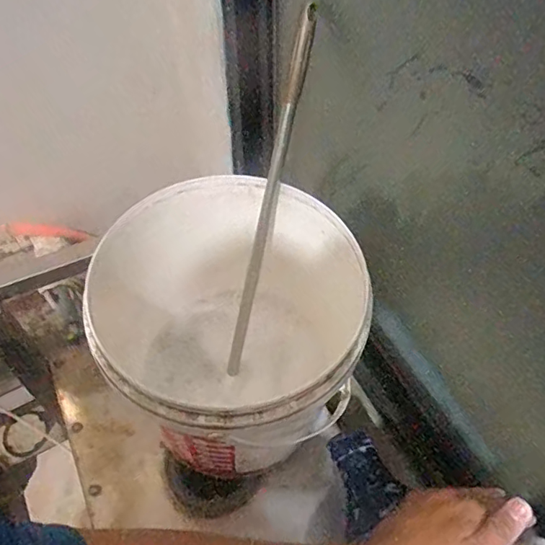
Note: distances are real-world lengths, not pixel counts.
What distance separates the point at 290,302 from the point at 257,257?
0.387 feet

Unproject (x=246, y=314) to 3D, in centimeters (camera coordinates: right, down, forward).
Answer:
(-3.6, 5.7, 68.3)

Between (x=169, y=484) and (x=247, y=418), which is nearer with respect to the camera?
(x=247, y=418)

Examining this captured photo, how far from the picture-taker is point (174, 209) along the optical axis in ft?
2.016

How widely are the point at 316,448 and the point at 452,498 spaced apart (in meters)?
0.294

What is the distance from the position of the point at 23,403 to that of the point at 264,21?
1.161 meters

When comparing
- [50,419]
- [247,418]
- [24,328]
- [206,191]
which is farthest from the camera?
[50,419]

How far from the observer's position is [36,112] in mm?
864

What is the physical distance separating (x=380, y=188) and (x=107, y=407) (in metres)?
0.507

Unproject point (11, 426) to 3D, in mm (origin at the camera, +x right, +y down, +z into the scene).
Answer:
(-703, 415, 1352)

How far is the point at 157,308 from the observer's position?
2.350ft

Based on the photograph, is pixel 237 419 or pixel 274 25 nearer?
pixel 237 419

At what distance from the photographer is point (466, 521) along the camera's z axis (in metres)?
0.399

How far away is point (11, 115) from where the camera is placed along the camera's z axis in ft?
2.778

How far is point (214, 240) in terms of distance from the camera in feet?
2.222

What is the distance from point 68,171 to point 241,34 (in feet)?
1.722

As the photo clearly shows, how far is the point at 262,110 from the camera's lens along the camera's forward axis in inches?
30.88

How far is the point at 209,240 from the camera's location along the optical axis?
675 millimetres

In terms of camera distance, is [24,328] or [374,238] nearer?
[374,238]

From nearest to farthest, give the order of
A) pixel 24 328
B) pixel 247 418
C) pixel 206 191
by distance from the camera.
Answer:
1. pixel 247 418
2. pixel 206 191
3. pixel 24 328

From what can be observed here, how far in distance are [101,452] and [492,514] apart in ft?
1.736

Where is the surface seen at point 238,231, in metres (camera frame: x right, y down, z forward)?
(-0.045, -0.055, 0.678)

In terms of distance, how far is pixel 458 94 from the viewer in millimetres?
621
